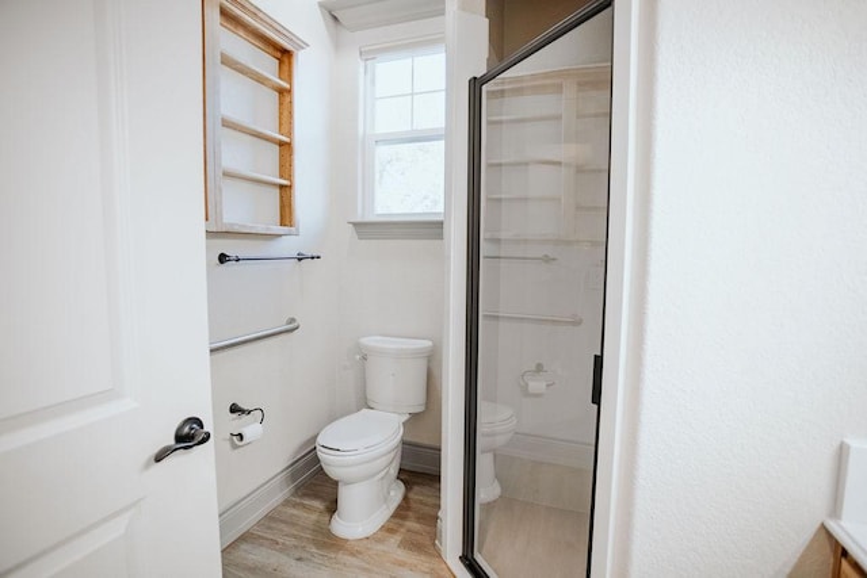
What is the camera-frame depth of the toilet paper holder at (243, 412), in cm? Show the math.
Opposite edges: (228, 412), (264, 412)
Real size parallel to the image plane ~ 16.5 cm
Size in the image = 264 - 228 = 36 px
Focal length ~ 430 px
Distance from the camera = focal length * real size / size in the image = 430 * 16.5 / 36 = 197.1 cm
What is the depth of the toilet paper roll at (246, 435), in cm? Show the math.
Opposite edges: (232, 441), (262, 428)
Real size parallel to the image plane ~ 14.2 cm
Size in the image = sqrt((262 - 232)**2 + (441 - 428)**2) = 33 px
Distance from the camera = focal length * real size / size in the image = 430 * 14.2 / 33 = 185.0 cm
